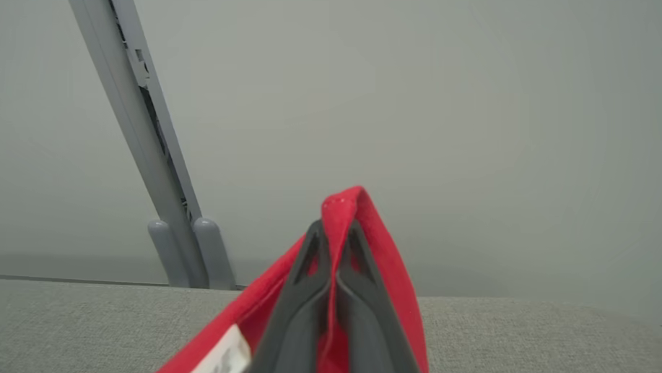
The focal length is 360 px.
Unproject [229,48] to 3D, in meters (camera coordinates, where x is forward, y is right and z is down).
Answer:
(0.408, -0.115, -0.157)

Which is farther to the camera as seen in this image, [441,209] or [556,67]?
[441,209]

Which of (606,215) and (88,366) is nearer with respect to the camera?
(88,366)

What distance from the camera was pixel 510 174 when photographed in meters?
0.434

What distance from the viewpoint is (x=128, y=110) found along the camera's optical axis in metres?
0.463

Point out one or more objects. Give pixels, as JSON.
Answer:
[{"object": "garment", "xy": [390, 285]}]

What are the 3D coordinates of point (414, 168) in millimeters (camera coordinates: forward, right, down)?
(453, 105, -22)

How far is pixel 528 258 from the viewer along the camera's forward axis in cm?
50.5

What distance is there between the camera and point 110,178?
531 millimetres

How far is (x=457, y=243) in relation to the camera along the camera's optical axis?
51.1 centimetres

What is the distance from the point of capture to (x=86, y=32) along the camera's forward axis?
0.410 metres

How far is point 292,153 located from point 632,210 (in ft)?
1.418

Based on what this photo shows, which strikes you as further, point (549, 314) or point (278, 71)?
point (278, 71)

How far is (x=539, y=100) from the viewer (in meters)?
0.379

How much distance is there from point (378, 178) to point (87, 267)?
1.914 ft

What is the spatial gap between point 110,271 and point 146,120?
0.356m

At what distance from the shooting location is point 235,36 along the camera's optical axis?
0.398m

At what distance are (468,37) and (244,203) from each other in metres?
0.366
